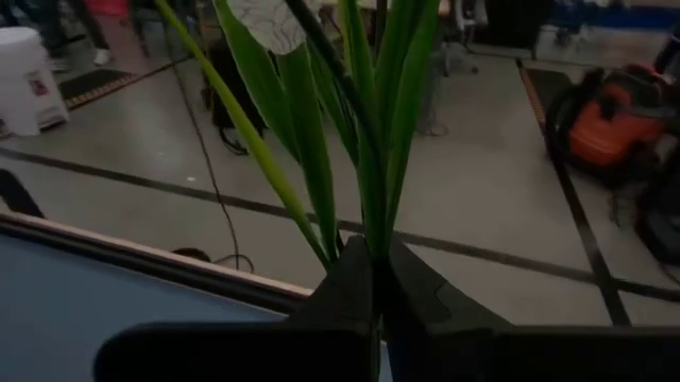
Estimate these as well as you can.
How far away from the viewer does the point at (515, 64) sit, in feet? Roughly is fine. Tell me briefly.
About 13 ft from the camera.
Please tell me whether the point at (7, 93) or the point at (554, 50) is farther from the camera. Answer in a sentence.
That would be the point at (554, 50).
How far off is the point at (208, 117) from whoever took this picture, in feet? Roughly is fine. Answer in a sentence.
Its depth is about 9 ft.
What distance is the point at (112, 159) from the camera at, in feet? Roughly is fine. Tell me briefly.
Depth: 7 ft.
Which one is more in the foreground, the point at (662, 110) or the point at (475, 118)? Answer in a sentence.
The point at (662, 110) is closer to the camera.
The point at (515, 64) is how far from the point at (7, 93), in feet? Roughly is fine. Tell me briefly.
Close to 15 ft.
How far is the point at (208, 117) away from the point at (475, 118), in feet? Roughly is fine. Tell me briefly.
Straight line: 7 ft.
